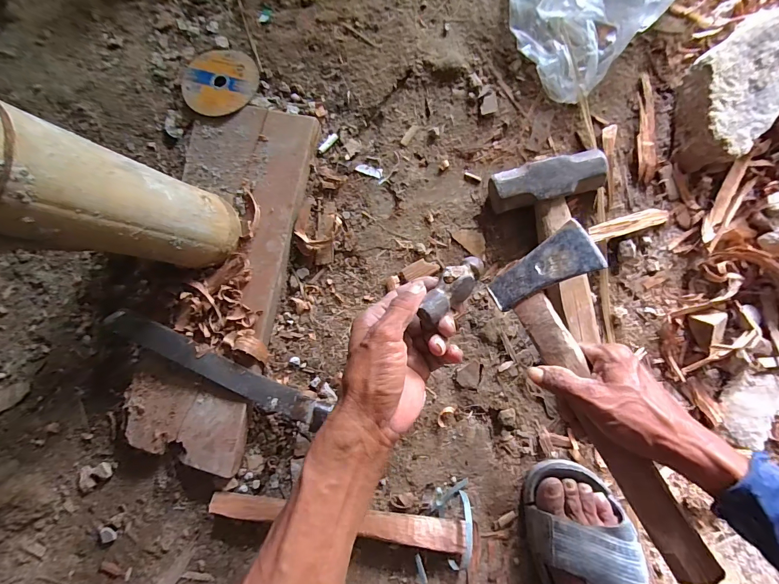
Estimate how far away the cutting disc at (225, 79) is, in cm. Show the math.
Endpoints: (181, 82), (259, 82)
Physical span: about 9.6 cm
Apparent span = 259 - 181 = 78 px
Focal length: about 360 px
Distance = focal length * physical span / apparent span = 360 * 9.6 / 78 = 44.3 cm
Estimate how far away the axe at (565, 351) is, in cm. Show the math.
Endpoints: (516, 263), (723, 577)
Physical span: about 33.7 cm
Apparent span = sqrt((723 - 516)^2 + (577 - 263)^2) = 376 px
Distance = focal length * physical span / apparent span = 360 * 33.7 / 376 = 32.3 cm
